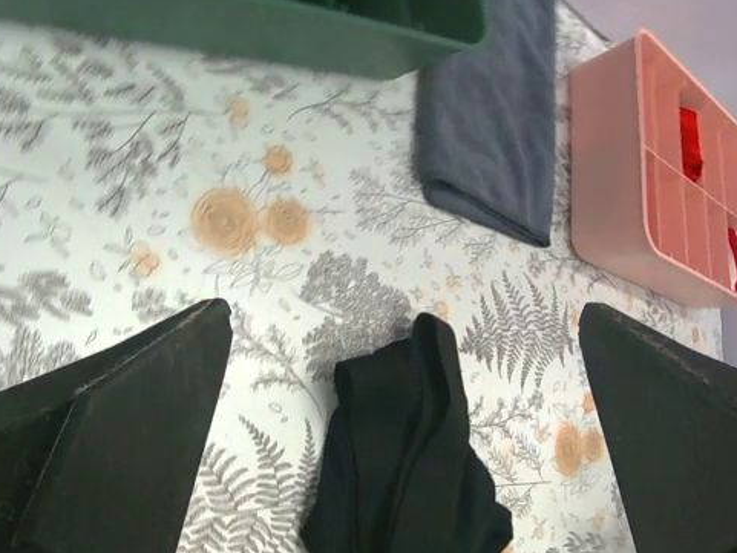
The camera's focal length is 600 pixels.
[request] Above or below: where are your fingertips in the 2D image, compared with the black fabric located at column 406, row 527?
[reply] Above.
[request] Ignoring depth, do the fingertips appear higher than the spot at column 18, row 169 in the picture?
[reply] No.
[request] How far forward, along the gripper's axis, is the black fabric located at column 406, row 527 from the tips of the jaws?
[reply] 0.016 m.
